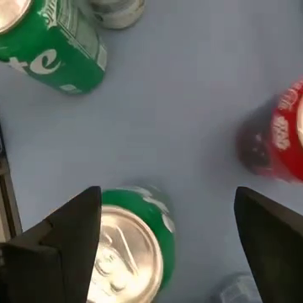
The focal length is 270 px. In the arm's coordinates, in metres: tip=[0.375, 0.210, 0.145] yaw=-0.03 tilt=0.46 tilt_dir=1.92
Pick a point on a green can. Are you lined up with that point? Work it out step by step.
Green can: pixel (126, 248)
Going straight down, the gripper lands at: (186, 184)
Error right in the image ≈ -0.022 m
Error up in the image ≈ -0.025 m
Image right, in the arm's axes = (cos(yaw), sin(yaw)) = (cos(-0.03), sin(-0.03)) = (1.000, -0.030)
Image up, in the arm's axes = (-sin(yaw), cos(yaw)) = (0.030, 1.000)
Move = error right × image right + error up × image up = -0.022 × (1.000, -0.030) + (-0.025) × (0.030, 1.000) = (-0.023, -0.024) m
Goal = tip + move = (0.375, 0.210) + (-0.023, -0.024) = (0.352, 0.186) m
Length of the move = √((-0.023)² + (-0.024)²) = 0.033 m
Lined up (within 0.02 m)? 0.033 ≥ 0.02, so no
